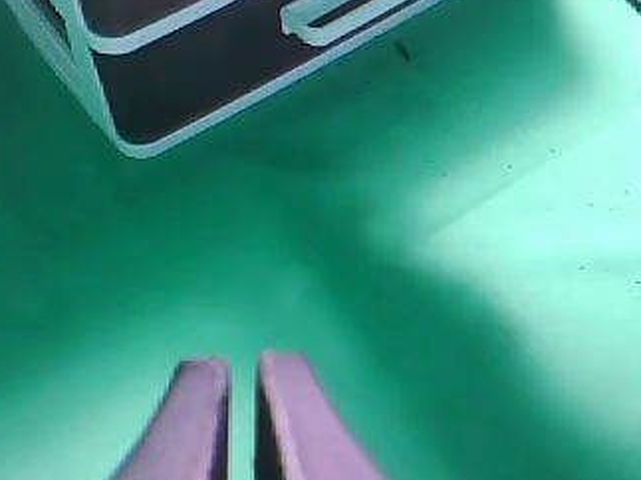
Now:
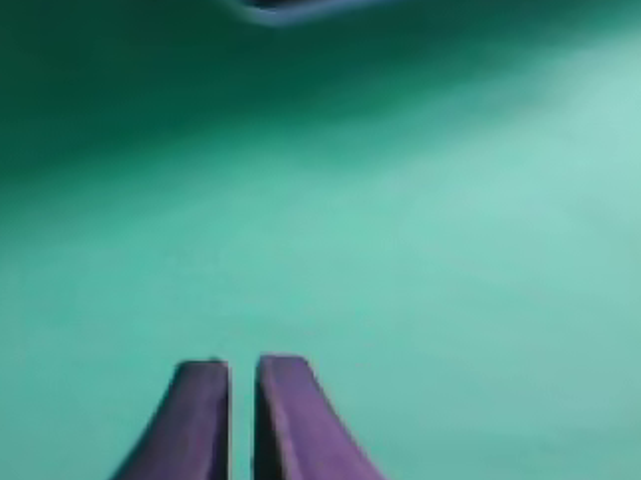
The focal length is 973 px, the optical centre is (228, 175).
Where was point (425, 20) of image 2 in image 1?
[304, 139]
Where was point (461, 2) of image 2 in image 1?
[339, 106]
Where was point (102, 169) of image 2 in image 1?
[2, 410]
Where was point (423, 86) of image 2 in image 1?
[305, 250]
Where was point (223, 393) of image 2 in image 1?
on the gripper
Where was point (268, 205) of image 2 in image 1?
hidden
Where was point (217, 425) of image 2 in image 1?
on the gripper
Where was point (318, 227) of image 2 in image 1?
hidden
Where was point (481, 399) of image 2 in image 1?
out of view
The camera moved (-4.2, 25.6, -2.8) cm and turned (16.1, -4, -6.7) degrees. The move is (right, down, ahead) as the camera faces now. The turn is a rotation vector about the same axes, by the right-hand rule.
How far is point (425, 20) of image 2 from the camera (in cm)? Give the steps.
Match in image 1: (304, 139)
Lens distortion: small
Corrected for the turn = (304, 139) rotated by (-16.1, 4, 6.7) degrees = (364, 431)
Shift in y = 431 − 20 = 411 px
Pixels from centre = 431 − 175 = 256 px
Depth = (focal length × move down − pixels from centre × move ahead) / shift = (973 × 25.6 − 256 × (-2.8)) / 411 = (24908.8 − (-716.8)) / 411 = 25625.6 / 411 = 62.3 cm
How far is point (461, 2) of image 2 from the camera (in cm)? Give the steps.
Match in image 1: (339, 106)
Lens distortion: small
Corrected for the turn = (339, 106) rotated by (-16.1, 4, 6.7) degrees = (403, 401)
Shift in y = 401 − 2 = 399 px
Pixels from centre = 401 − 175 = 226 px
Depth = (focal length × move down − pixels from centre × move ahead) / shift = (973 × 25.6 − 226 × (-2.8)) / 399 = (24908.8 − (-632.8)) / 399 = 25541.6 / 399 = 64.0 cm
